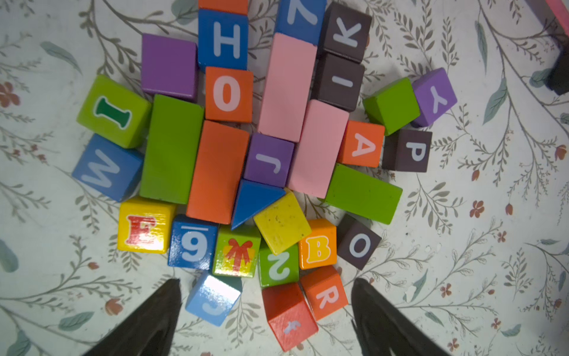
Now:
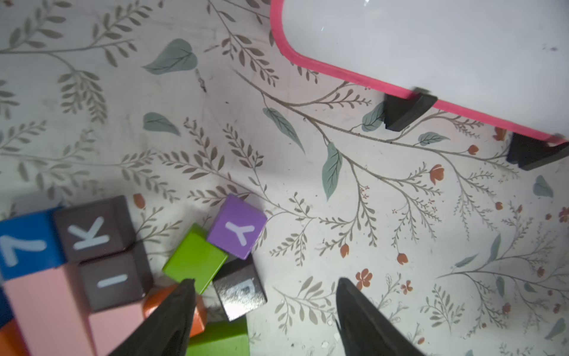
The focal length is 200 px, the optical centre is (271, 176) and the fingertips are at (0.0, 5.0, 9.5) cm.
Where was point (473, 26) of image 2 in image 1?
out of view
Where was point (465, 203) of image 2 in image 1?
out of view
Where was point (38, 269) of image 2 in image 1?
[302, 38]
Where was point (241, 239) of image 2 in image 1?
[435, 106]
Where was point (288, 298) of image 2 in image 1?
[422, 191]
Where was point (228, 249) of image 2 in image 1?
[423, 109]
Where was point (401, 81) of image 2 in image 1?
out of view
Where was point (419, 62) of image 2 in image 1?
out of view
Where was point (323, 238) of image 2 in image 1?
[466, 155]
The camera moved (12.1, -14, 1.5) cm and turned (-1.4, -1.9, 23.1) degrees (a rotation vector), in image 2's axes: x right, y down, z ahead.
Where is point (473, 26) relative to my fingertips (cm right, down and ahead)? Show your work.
Same point in image 1: out of view, so can't triangulate
Estimated depth ~ 10.1 cm
Right of the camera ~ 10.3 cm
Down from the camera ~ -7.1 cm
Offset = (right, down, depth) - fingertips = (10.3, -7.1, 10.1) - (0.0, 5.0, 9.5) = (10.3, -12.1, 0.6) cm
Would closing now pinch that exact spot? no
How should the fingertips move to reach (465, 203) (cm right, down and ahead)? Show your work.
Same point in image 1: out of view, so can't triangulate
Estimated depth ~ 18.2 cm
Right of the camera ~ 17.8 cm
Down from the camera ~ 2.3 cm
Offset = (right, down, depth) - fingertips = (17.8, 2.3, 18.2) - (0.0, 5.0, 9.5) = (17.8, -2.7, 8.7) cm
Would closing now pinch that exact spot? no
